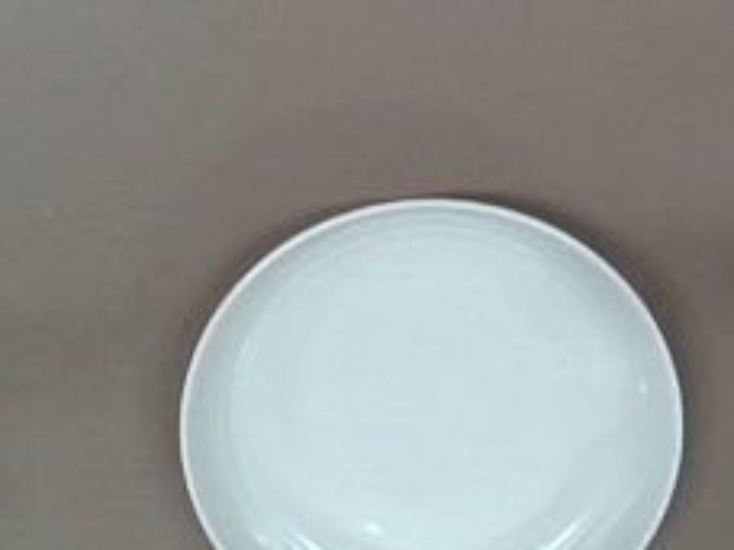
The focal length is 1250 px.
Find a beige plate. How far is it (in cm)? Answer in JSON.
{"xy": [432, 426], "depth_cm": 51.4}
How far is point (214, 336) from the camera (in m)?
0.482
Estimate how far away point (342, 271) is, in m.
0.494
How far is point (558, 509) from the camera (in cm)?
52.4
